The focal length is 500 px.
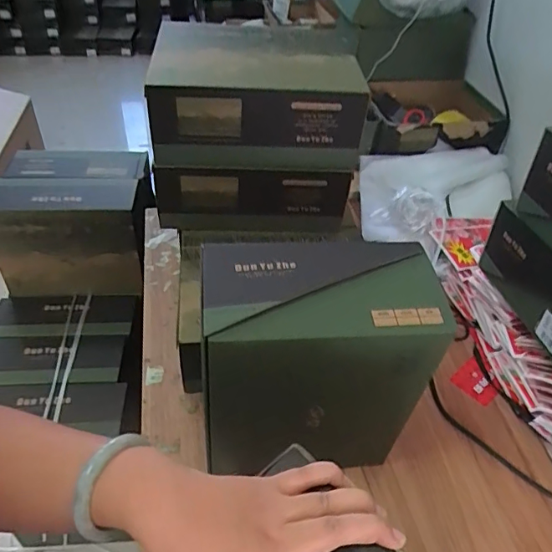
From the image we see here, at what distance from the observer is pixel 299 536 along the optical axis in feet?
1.030

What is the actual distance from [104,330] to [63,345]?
0.098 meters

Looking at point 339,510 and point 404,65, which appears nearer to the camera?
point 339,510

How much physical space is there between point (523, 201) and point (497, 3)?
0.764 metres

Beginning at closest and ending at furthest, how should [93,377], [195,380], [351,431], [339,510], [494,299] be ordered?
1. [339,510]
2. [351,431]
3. [195,380]
4. [494,299]
5. [93,377]

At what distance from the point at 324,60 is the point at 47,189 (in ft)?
2.234

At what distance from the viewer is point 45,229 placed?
1.121 metres

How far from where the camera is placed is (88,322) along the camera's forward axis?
1.188 m

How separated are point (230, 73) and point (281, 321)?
0.432m

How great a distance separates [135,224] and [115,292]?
0.215 meters

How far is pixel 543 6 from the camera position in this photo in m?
1.055

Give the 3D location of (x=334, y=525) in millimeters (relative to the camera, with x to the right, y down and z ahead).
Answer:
(37, 157, 315)

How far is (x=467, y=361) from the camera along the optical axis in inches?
34.57

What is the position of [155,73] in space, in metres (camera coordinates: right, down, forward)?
(-0.190, -0.319, 0.786)

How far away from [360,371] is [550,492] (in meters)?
0.410

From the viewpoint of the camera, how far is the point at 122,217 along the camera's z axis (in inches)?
43.30

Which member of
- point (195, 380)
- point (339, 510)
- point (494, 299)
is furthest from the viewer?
point (494, 299)

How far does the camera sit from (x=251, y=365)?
1.634 ft

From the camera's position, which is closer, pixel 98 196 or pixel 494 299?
pixel 494 299

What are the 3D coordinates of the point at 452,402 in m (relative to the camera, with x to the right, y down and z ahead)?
(0.277, 0.199, 0.785)

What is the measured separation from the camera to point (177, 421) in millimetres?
772

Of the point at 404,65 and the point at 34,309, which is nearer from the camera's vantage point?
the point at 34,309

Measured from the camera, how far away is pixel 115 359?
3.645 feet
